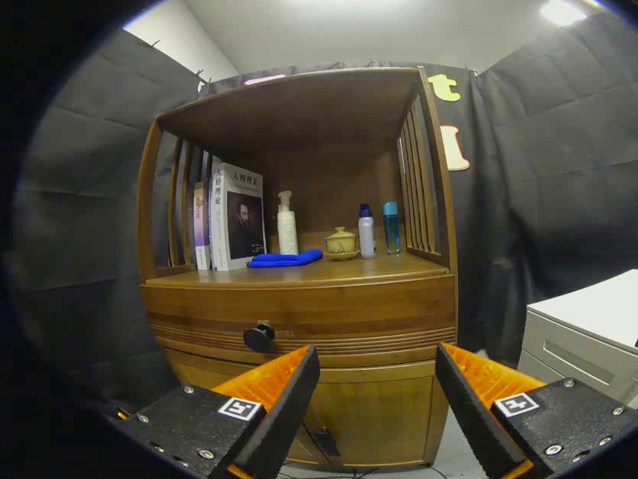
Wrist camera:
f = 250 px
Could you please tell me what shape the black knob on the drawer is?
Round
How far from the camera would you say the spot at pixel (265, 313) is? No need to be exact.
Approximately 32 centimetres.
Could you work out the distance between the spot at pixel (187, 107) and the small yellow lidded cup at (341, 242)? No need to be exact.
Approximately 47 centimetres.
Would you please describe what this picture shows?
A gripper with two orange-padded fingers faces a wooden cabinet whose open shelf holds books, bottles, a small lidded cup and a folded blue item, with dark curtains behind it.
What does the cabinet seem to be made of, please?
The cabinet seems to be made of wood.
